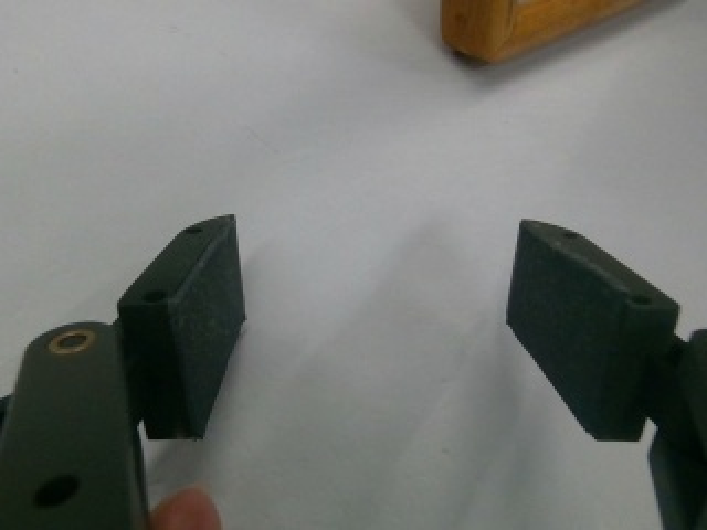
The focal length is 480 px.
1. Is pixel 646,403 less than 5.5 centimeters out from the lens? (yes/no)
No
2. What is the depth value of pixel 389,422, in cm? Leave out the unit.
10.4
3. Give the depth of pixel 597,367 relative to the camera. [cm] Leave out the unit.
7.6
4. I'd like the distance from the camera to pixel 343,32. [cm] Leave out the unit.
15.3
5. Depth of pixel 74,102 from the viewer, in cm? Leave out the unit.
12.4
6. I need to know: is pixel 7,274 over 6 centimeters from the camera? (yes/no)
Yes
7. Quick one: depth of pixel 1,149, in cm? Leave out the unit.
11.4
